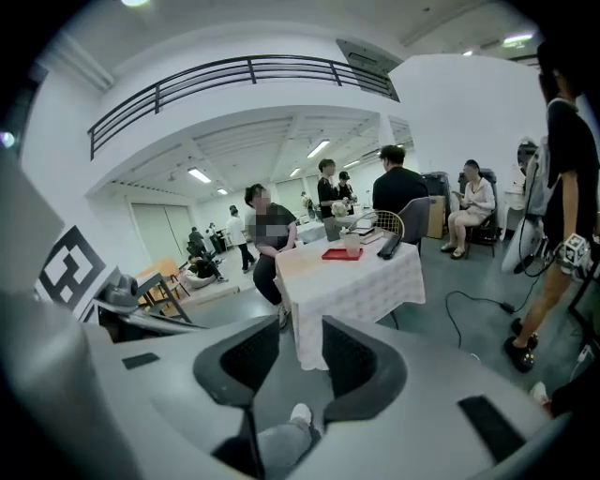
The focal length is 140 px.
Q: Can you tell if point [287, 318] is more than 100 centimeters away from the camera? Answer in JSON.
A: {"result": true}
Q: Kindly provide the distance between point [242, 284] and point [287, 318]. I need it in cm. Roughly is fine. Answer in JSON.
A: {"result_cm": 159}
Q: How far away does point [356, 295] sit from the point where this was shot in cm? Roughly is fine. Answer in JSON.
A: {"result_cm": 49}
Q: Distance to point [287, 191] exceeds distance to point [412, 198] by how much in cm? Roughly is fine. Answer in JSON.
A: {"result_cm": 427}
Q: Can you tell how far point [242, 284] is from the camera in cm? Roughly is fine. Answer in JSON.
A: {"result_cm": 250}
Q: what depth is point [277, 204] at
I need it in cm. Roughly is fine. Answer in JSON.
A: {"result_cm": 143}
